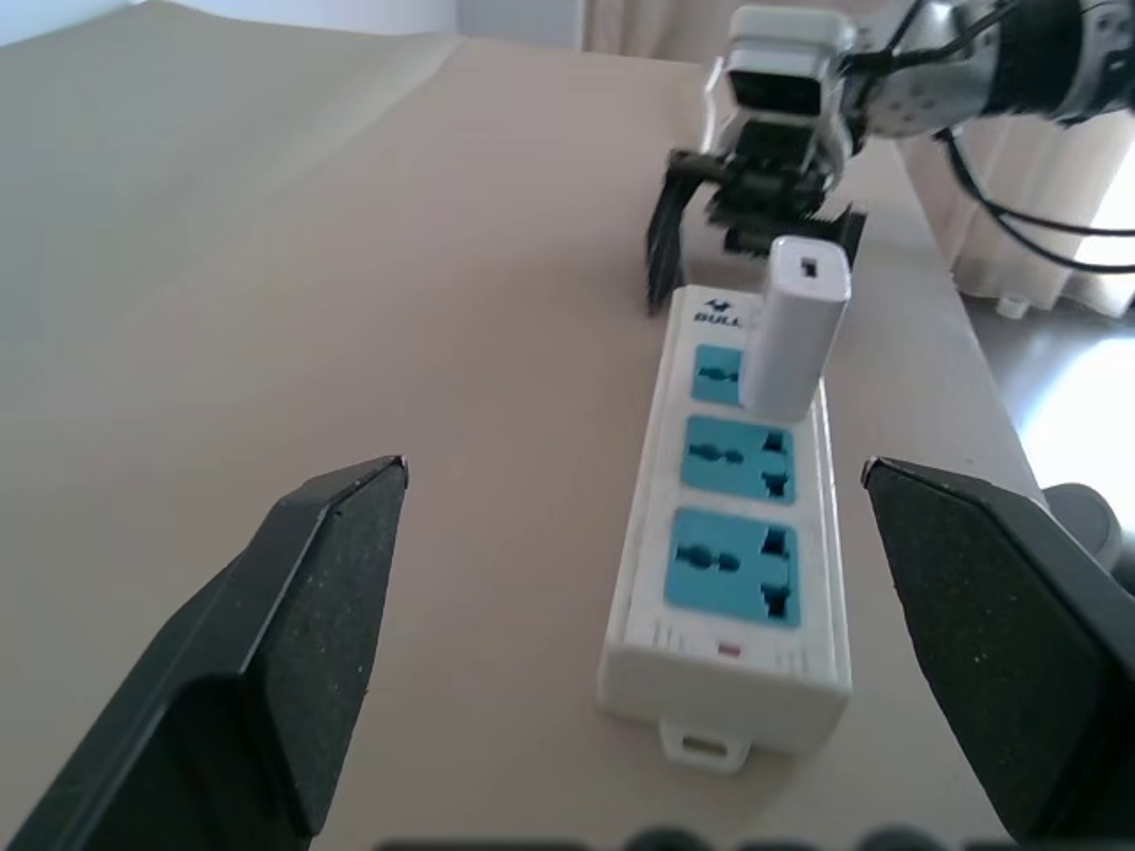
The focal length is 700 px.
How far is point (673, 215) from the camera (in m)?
0.329
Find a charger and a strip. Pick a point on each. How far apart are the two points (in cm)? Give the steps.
Charger: pixel (791, 328), depth ≈ 19.8 cm
Strip: pixel (733, 534), depth ≈ 18.2 cm
Difference in the image plane ≈ 6.0 cm
Depth difference = 19.8 - 18.2 = 1.6 cm
Straight-line distance = √(difference in the image plane² + depth difference²) = √(6.0² + 1.6²) = 6.2 cm
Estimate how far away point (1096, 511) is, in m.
0.443
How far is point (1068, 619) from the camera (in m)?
0.063
